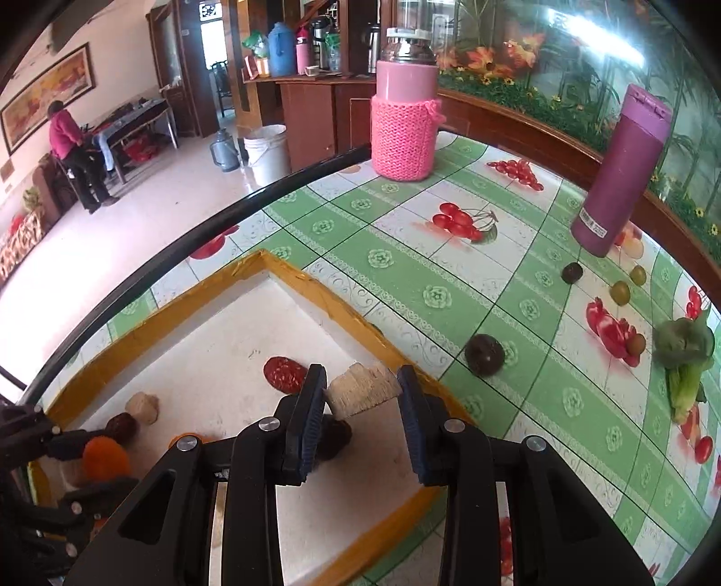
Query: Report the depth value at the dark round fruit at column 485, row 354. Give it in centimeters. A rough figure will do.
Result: 16 centimeters
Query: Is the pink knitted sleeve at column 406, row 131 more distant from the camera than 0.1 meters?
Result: yes
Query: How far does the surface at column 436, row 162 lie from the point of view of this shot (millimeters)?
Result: 345 millimeters
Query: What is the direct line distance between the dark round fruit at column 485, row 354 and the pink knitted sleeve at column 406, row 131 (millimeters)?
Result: 234 millimeters
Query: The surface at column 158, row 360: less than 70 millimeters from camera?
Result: no
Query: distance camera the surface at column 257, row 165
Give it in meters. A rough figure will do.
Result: 1.56 meters
